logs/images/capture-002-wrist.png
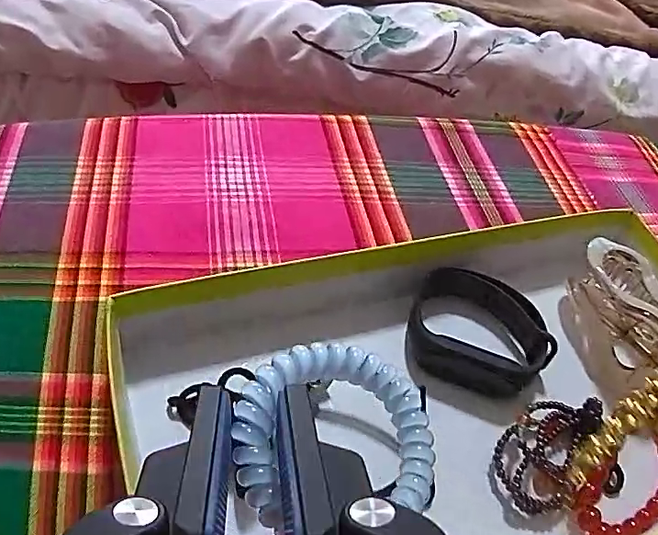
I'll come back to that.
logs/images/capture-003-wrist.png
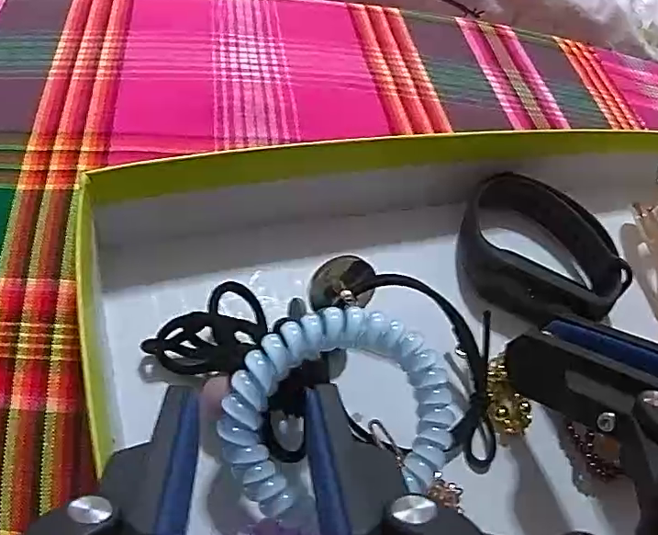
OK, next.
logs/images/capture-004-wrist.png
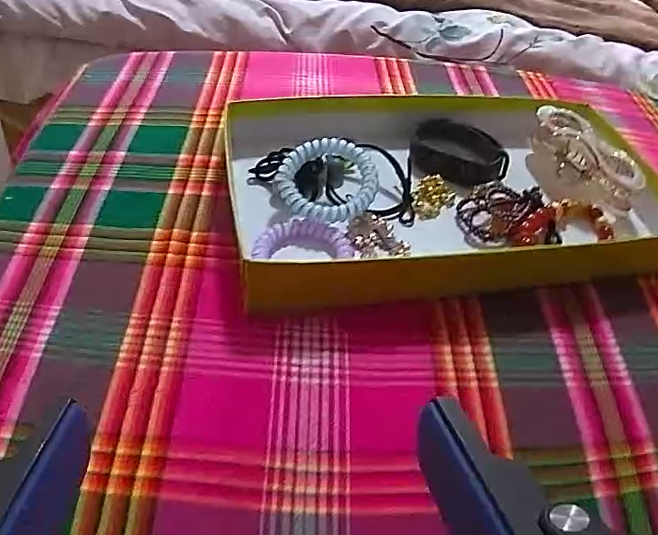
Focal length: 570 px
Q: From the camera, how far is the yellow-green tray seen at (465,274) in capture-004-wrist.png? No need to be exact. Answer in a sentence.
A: The yellow-green tray seen at (465,274) in capture-004-wrist.png is at a depth of 0.27 m.
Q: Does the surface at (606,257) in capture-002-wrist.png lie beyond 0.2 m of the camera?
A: Yes.
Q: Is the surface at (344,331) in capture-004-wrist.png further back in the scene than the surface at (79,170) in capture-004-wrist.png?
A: No.
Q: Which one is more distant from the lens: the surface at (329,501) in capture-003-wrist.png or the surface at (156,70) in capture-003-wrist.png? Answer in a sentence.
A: Between the surface at (329,501) in capture-003-wrist.png and the surface at (156,70) in capture-003-wrist.png, the more distant from the lens is the surface at (156,70) in capture-003-wrist.png.
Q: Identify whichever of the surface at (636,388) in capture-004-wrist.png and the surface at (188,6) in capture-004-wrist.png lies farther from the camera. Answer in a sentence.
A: Seen from the camera, of the surface at (636,388) in capture-004-wrist.png and the surface at (188,6) in capture-004-wrist.png the further one is the surface at (188,6) in capture-004-wrist.png.
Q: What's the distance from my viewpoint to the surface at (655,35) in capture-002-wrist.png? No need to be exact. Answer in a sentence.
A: In camera coordinates, the surface at (655,35) in capture-002-wrist.png has a depth of 0.83 m.
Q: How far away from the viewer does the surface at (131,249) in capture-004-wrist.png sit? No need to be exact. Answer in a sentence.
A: The surface at (131,249) in capture-004-wrist.png is at a depth of 0.29 m.
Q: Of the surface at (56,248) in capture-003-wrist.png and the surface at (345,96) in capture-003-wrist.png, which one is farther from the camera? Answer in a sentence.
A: Between the surface at (345,96) in capture-003-wrist.png and the surface at (56,248) in capture-003-wrist.png, the more distant from the lens is the surface at (345,96) in capture-003-wrist.png.
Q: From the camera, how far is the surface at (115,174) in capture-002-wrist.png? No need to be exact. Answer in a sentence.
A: Along the camera's viewing axis, the surface at (115,174) in capture-002-wrist.png is 0.28 m out.
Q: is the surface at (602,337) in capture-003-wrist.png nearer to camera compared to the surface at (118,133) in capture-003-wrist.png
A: Yes.
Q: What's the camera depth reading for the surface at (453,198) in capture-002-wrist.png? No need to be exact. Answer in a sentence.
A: The photo places the surface at (453,198) in capture-002-wrist.png at a depth of 0.32 m.
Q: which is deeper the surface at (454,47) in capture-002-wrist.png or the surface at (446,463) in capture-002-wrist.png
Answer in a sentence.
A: Comparing how far the surface at (454,47) in capture-002-wrist.png and the surface at (446,463) in capture-002-wrist.png are from the camera, the farther is the surface at (454,47) in capture-002-wrist.png.
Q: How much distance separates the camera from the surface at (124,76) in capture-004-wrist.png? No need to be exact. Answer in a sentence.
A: The surface at (124,76) in capture-004-wrist.png appears at a camera distance of 0.43 m.
